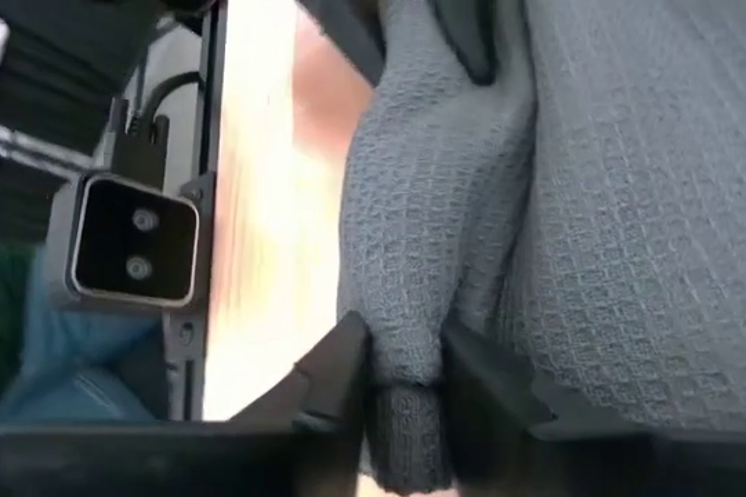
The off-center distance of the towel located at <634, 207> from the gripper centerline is 5 cm to the right.
